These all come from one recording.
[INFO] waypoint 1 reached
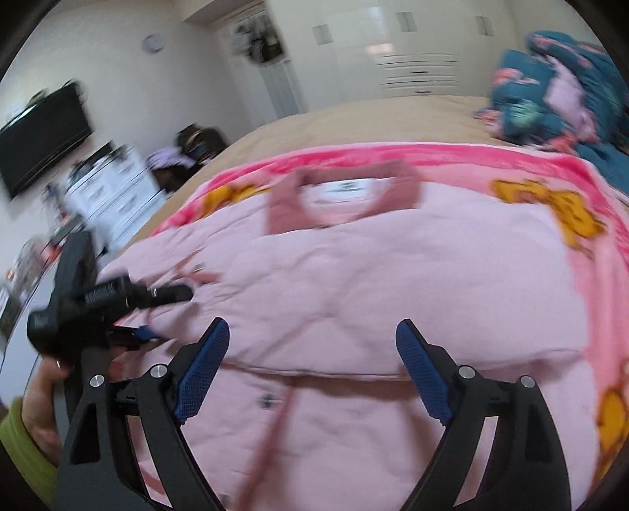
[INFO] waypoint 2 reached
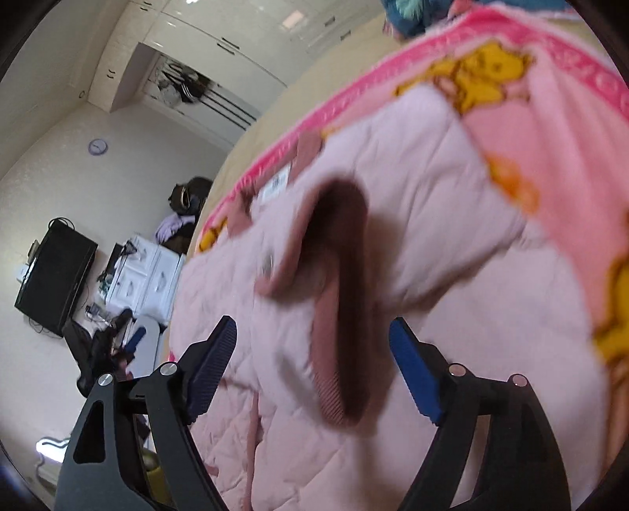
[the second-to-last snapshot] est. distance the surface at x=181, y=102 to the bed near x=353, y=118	198 centimetres
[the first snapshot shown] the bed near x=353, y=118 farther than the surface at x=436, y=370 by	82 centimetres
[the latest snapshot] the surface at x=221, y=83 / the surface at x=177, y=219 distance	146 centimetres
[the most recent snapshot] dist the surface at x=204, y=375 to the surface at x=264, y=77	256 centimetres
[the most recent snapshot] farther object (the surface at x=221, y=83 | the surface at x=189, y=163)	the surface at x=189, y=163
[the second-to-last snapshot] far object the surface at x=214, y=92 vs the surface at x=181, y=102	the surface at x=214, y=92
